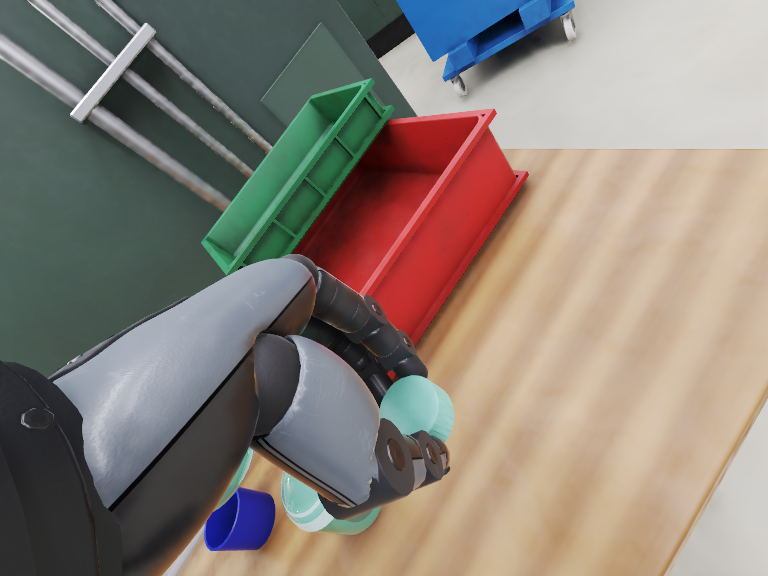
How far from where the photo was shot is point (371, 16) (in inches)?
131.71

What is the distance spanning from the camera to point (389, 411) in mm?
175

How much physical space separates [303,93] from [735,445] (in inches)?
37.36

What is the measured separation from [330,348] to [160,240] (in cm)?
80.2

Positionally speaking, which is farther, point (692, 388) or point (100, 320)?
point (100, 320)

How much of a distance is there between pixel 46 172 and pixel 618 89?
1913 mm

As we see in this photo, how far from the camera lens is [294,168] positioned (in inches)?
25.32

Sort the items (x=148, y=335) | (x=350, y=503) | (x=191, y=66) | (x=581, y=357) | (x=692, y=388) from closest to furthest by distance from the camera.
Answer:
(x=148, y=335) → (x=350, y=503) → (x=692, y=388) → (x=581, y=357) → (x=191, y=66)

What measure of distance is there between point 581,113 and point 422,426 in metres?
1.831

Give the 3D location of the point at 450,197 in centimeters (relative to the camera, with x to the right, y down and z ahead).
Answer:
(7.1, -9.7, 38.5)

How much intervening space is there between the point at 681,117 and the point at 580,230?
1340 millimetres

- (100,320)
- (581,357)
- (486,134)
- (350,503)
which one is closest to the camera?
(350,503)

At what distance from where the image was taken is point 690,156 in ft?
1.091

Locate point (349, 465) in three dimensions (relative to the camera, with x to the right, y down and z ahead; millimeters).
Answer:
(-9, 45, 92)

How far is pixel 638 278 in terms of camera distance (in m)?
0.308

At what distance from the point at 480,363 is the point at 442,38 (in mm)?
2170

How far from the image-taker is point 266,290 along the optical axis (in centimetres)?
10.0

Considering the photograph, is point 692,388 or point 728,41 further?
point 728,41

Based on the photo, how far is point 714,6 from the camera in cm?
140.5

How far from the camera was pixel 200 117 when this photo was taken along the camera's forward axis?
0.784m

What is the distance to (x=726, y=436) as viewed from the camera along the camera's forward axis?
229 millimetres

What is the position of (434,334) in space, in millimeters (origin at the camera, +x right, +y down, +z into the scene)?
(59, 54, 416)

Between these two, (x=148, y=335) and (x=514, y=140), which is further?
(x=514, y=140)
